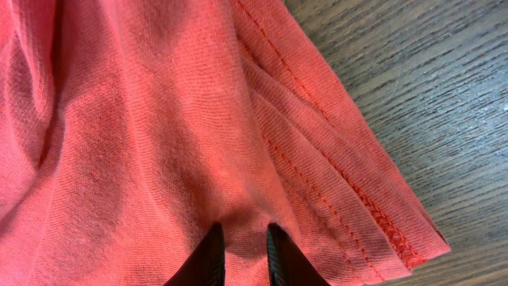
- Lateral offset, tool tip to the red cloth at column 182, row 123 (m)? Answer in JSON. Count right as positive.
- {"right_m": -0.021}
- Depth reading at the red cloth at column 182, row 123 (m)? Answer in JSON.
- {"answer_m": 0.079}
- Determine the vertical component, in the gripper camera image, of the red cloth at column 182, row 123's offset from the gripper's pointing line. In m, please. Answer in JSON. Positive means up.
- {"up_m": 0.043}
